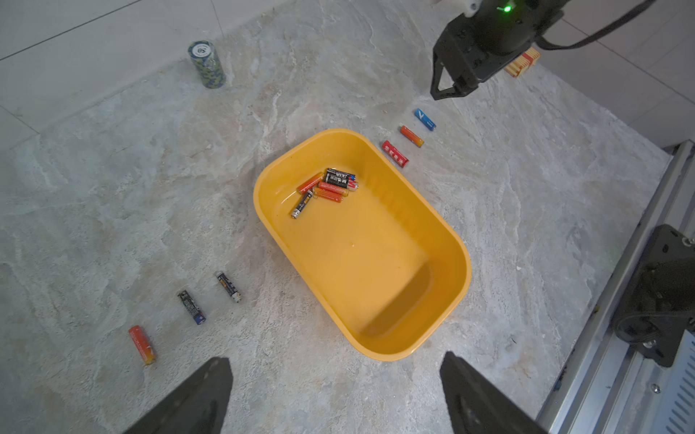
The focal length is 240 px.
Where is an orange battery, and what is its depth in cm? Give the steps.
Position in the image: (136, 332)
Opposite edges: (133, 326), (152, 362)
Size in pixels = √((152 − 133)² + (362 − 326)²) = 41 px
True size ≈ 4.2 cm
Distance = focal length × true size / size in pixels = 240 × 4.2 / 41 = 24.6 cm
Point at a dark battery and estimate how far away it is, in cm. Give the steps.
Position in the image: (186, 300)
Opposite edges: (181, 291), (202, 323)
Size in pixels = √((202 − 181)² + (323 − 291)²) = 38 px
True size ≈ 4.3 cm
Distance = focal length × true size / size in pixels = 240 × 4.3 / 38 = 27.2 cm
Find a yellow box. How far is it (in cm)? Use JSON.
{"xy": [380, 258], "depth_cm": 32.0}
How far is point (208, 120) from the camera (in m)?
0.37
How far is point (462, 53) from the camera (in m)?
0.26
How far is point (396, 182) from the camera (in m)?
0.30
